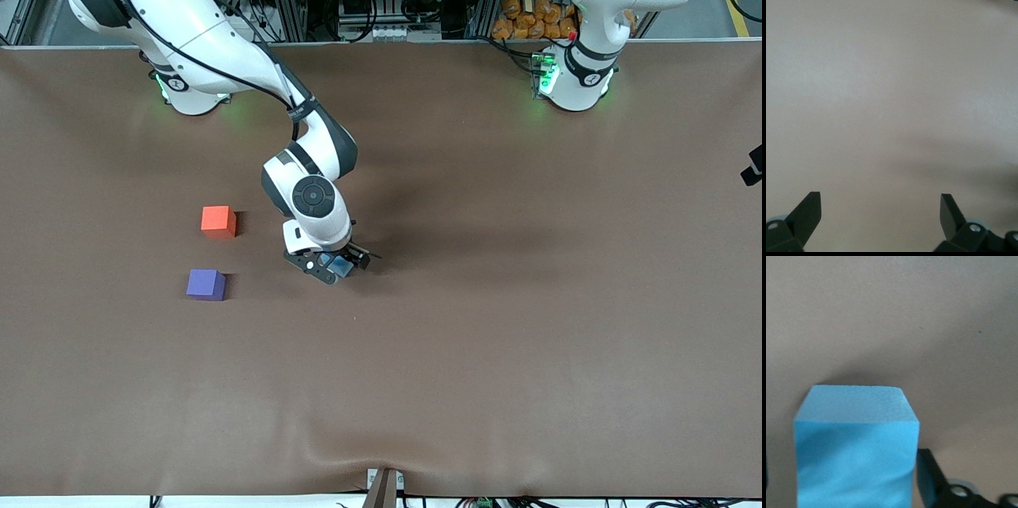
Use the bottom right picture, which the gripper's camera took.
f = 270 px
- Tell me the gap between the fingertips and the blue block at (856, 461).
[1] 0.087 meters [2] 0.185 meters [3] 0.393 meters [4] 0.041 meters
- [4] 0.041 meters
